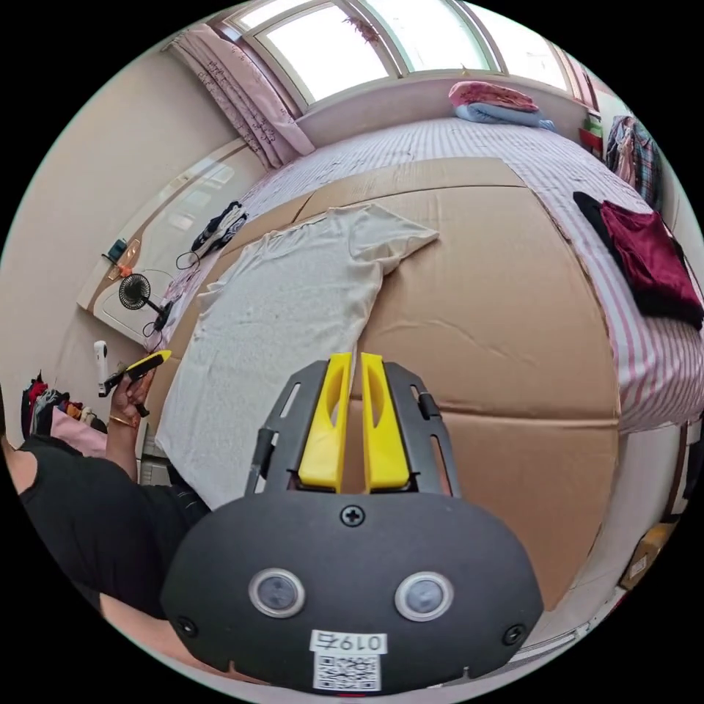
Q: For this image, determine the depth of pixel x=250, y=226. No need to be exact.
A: 93 centimeters
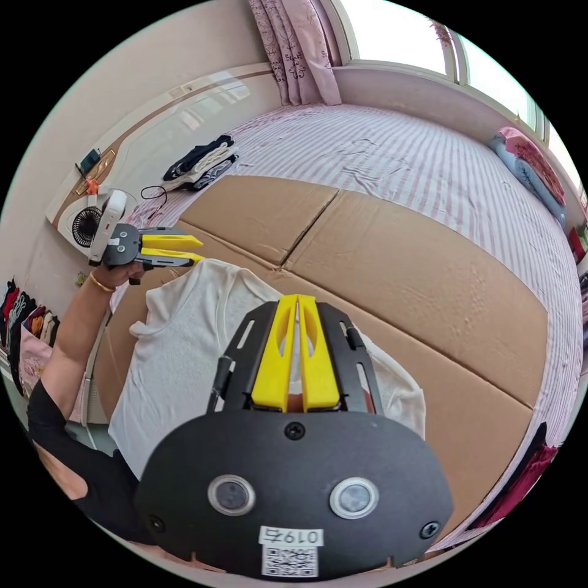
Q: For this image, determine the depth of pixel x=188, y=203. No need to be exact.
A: 66 centimeters
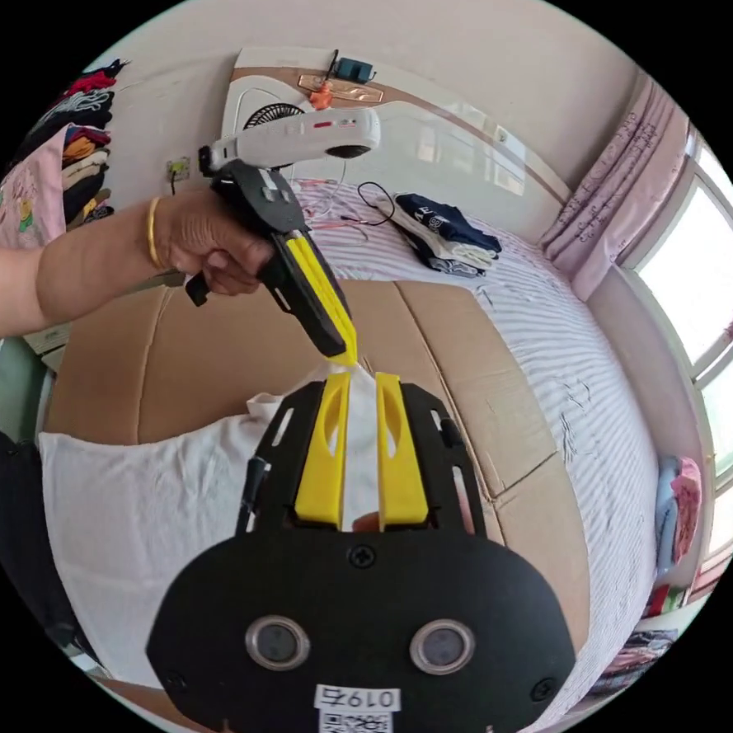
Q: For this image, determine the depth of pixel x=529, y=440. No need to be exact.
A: 47 centimeters
